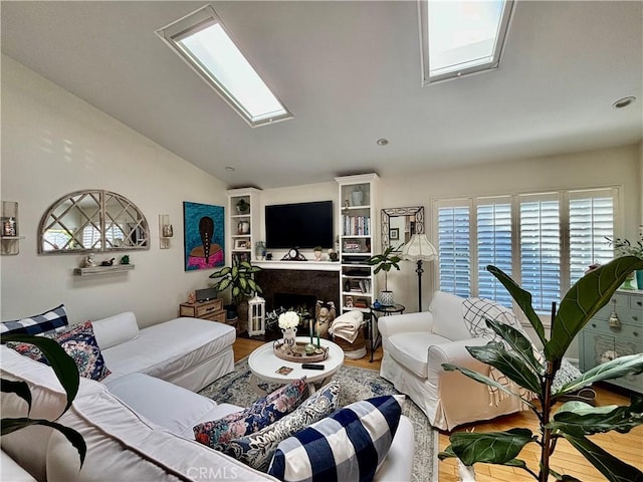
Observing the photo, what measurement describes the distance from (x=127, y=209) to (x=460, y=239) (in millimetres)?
4000

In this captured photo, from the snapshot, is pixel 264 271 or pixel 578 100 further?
pixel 264 271

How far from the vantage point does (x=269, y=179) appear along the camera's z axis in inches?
159

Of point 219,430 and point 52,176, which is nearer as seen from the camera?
point 219,430

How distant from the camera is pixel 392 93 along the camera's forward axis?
2193mm

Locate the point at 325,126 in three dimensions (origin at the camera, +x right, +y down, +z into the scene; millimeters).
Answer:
(36, -1172, 2693)

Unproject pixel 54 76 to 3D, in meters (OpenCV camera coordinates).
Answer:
(-2.42, -1.49, 2.39)

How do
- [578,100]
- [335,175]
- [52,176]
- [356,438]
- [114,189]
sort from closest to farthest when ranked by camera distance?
[356,438] → [578,100] → [52,176] → [114,189] → [335,175]

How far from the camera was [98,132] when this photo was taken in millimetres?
2787

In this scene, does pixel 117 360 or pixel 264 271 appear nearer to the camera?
pixel 117 360

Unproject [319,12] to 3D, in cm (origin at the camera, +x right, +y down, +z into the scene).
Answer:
(-1, -141, 163)

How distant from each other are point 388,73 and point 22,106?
3102mm

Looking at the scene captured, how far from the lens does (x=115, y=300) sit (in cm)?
290

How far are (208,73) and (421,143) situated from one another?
214cm

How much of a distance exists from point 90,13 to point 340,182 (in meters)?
2.71

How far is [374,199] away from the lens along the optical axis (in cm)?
360

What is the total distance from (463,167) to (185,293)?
13.3 feet

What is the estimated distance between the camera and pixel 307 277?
391cm

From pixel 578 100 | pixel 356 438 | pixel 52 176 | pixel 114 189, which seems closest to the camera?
pixel 356 438

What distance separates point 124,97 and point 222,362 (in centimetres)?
279

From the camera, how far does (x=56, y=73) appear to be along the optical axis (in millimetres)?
2357

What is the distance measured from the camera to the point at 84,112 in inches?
106

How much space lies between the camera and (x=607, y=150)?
2736mm
